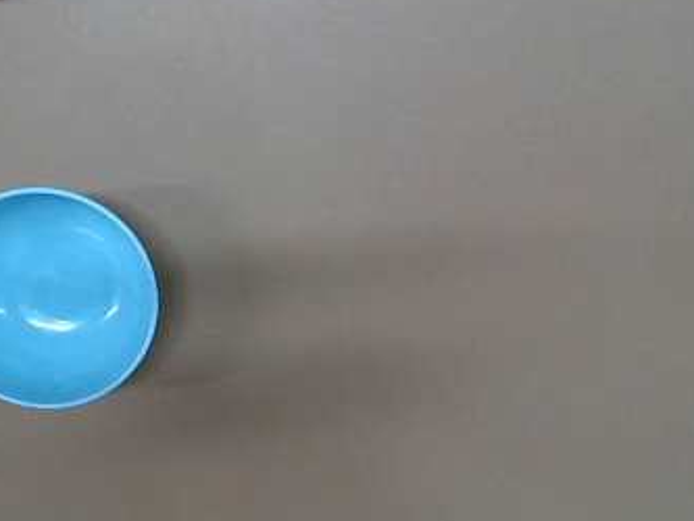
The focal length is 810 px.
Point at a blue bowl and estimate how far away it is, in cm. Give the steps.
Location: (42, 284)
Endpoints: (43, 188), (43, 407)
Apparent size = 407 - 188 = 219 px
Physical size ~ 13.1 cm
Depth = focal length * physical size / apparent size = 810 * 13.1 / 219 = 48.5 cm
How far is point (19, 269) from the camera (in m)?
0.502
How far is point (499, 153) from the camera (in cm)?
51.0
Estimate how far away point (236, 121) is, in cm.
50.6
